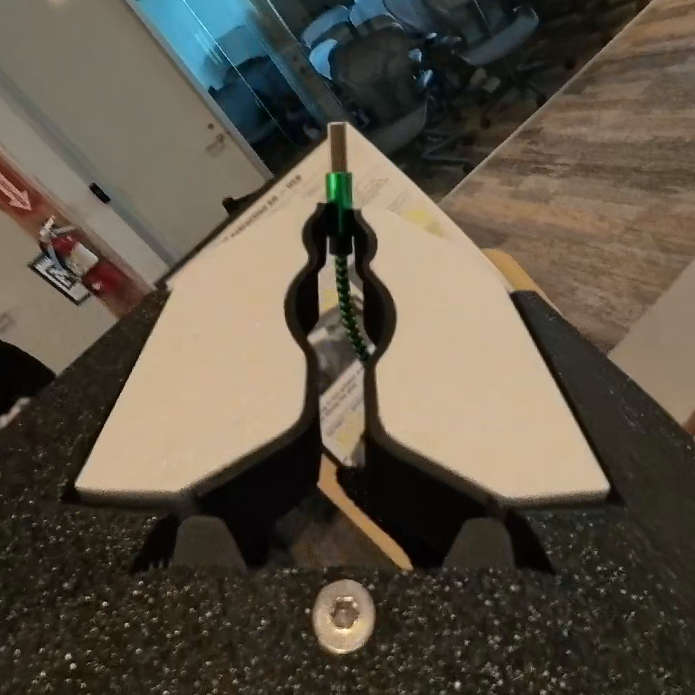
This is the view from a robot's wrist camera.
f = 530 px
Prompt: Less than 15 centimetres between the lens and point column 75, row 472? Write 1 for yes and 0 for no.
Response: 1

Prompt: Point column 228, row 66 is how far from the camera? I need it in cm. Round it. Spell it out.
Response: Three hundred fifty centimetres.

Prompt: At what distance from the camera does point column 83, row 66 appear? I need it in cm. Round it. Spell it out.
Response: Three hundred eleven centimetres.

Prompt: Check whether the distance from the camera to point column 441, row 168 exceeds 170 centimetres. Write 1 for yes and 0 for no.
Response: 1

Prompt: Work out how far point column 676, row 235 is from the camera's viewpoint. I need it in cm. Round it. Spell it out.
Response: One hundred eighty-four centimetres.

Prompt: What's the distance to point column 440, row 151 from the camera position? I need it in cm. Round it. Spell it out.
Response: Three hundred thirty centimetres.

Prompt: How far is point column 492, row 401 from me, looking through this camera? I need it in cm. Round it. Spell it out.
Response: Eight centimetres.

